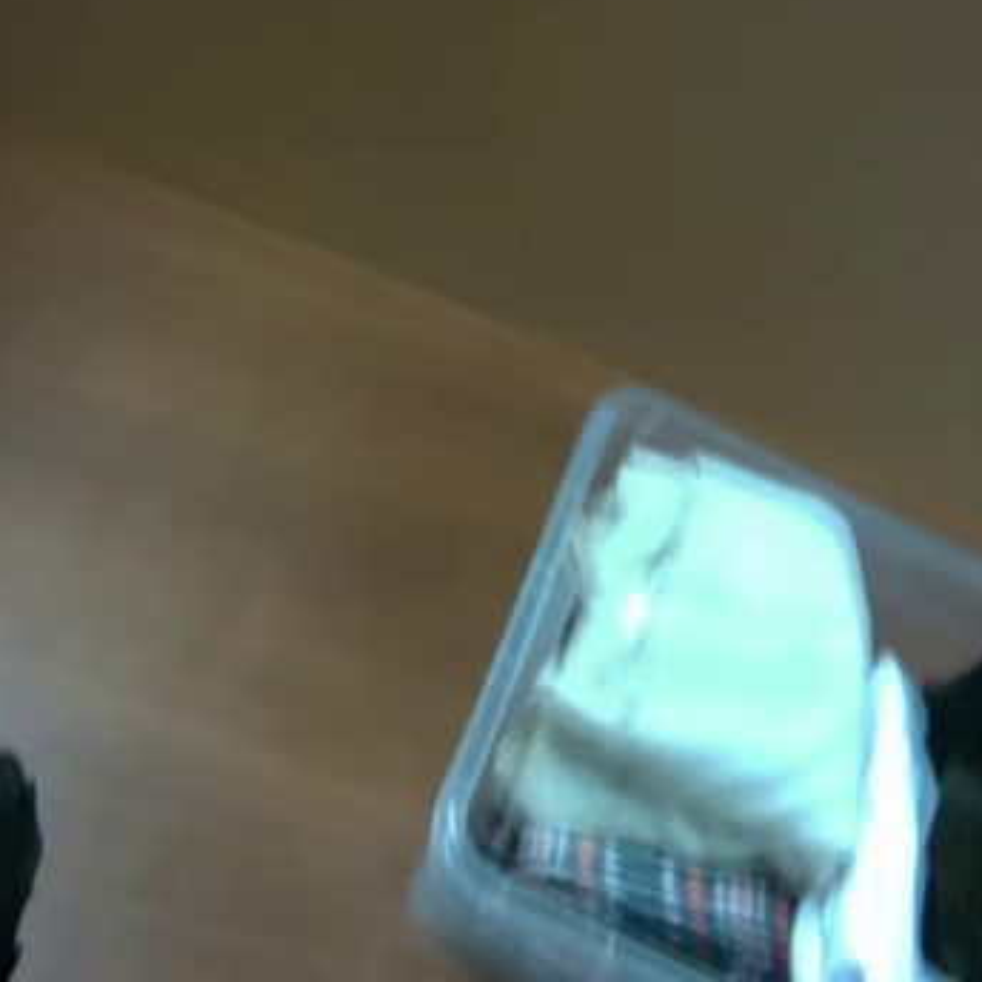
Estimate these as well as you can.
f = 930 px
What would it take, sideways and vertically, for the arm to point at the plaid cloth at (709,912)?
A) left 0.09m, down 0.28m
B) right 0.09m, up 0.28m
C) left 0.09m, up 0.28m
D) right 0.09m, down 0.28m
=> D
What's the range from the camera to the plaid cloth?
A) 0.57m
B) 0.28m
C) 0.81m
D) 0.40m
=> D
